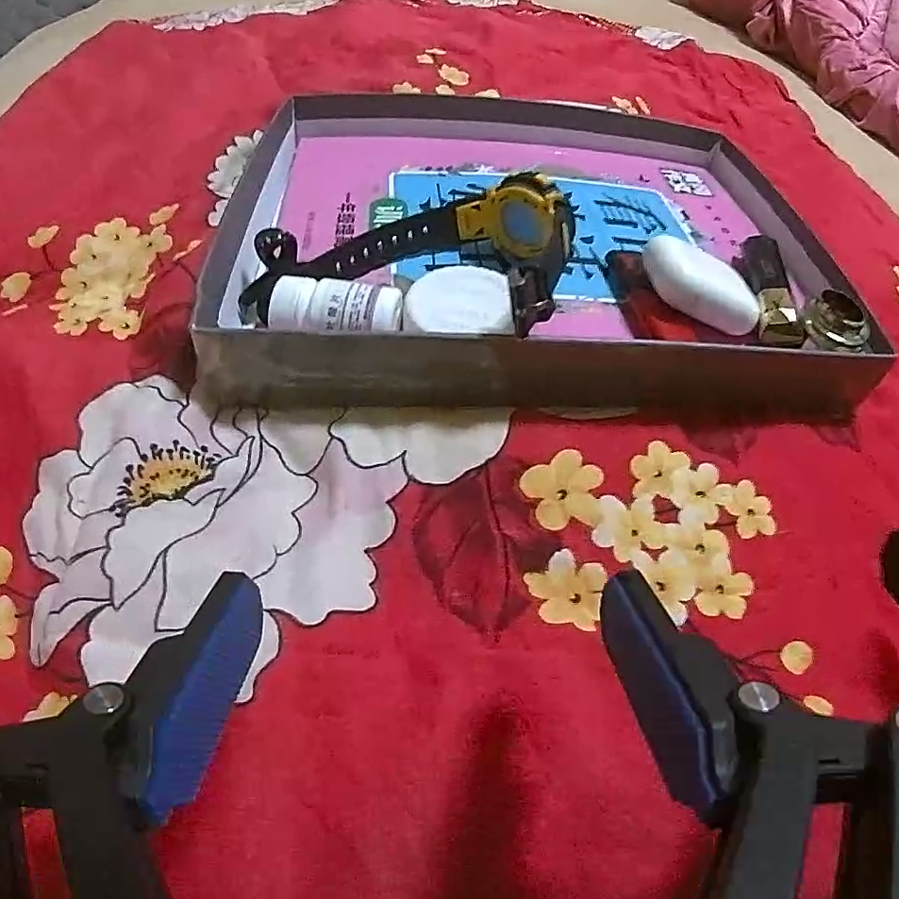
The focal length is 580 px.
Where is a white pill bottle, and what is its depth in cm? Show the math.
Location: (329, 307)
Edges: (269, 302), (402, 311)
Apparent size = sqrt((402 - 269)**2 + (311 - 302)**2) = 133 px
Physical size ~ 4.9 cm
Distance from the camera = focal length * physical size / apparent size = 580 * 4.9 / 133 = 21.4 cm
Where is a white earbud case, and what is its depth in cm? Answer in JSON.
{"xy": [702, 288], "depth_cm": 22.2}
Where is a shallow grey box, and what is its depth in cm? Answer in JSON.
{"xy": [537, 373], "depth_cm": 20.3}
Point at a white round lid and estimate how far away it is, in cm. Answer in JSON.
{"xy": [457, 311], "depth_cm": 21.2}
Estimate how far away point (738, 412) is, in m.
0.226
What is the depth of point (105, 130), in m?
0.334
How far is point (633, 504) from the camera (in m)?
0.197
